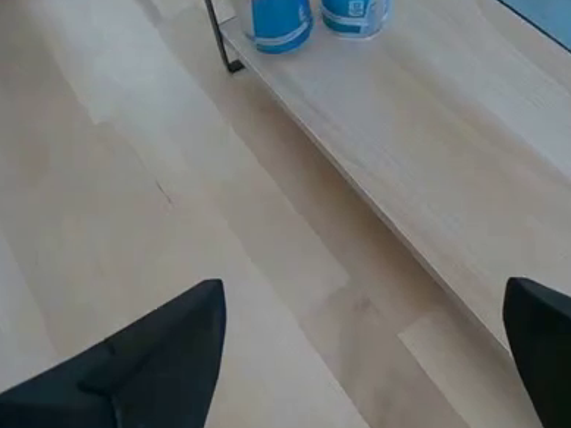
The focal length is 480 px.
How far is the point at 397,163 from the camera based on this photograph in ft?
1.027

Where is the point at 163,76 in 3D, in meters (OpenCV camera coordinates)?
(-0.108, -0.122, 0.434)

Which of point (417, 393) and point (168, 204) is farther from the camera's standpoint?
point (168, 204)

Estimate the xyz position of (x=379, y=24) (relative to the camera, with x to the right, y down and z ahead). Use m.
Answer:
(0.073, -0.147, 0.365)

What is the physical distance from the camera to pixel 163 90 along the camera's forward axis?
426 millimetres

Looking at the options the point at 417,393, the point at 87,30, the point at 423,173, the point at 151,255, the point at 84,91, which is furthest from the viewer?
the point at 87,30

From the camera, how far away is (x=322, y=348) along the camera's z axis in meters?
0.304

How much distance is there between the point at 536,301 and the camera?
0.089 meters

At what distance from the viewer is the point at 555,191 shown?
291mm

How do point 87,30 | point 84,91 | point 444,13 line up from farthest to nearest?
1. point 87,30
2. point 84,91
3. point 444,13

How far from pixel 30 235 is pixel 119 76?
0.531ft

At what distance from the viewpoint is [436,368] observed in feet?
0.950

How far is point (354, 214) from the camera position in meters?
0.347

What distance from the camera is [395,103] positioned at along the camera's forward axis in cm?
33.7

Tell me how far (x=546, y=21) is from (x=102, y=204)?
1626 mm

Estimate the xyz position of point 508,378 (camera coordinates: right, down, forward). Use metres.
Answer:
(0.137, 0.102, 0.282)

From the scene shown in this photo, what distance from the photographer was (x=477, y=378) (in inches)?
11.17

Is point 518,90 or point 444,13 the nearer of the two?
point 518,90

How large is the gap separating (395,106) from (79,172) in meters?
0.252

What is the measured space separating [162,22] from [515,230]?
0.375m

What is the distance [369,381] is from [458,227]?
0.110 meters

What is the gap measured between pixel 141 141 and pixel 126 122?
26 mm

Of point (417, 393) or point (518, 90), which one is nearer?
point (417, 393)
